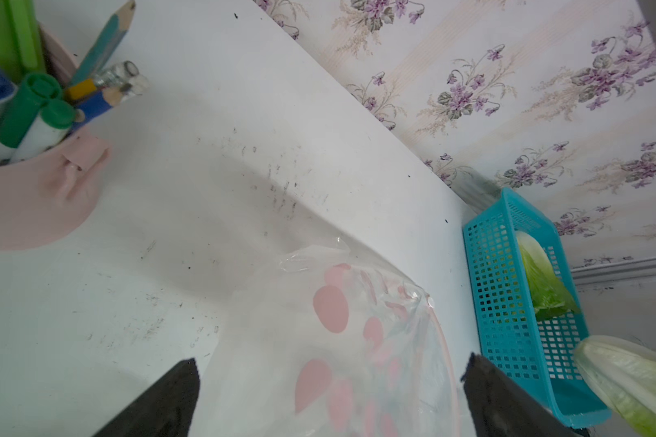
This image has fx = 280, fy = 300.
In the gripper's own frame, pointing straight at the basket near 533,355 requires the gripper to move down.
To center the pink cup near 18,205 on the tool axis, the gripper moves 167 mm to the left and 27 mm up.
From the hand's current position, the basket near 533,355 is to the right.
